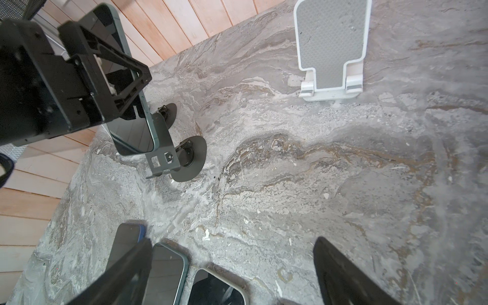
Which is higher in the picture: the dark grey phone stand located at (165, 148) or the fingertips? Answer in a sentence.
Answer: In the picture, the dark grey phone stand located at (165, 148) appears higher than the fingertips.
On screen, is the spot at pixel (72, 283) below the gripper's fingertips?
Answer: Yes.
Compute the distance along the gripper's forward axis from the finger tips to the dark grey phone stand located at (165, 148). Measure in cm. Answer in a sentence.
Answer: Projected onto the approach axis, the distance from the fingertips to the dark grey phone stand located at (165, 148) comes to 15.7cm.
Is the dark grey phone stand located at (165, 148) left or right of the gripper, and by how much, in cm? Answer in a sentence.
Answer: Seen from the wrist camera, the dark grey phone stand located at (165, 148) is offset from the fingertips by 9.2cm left.
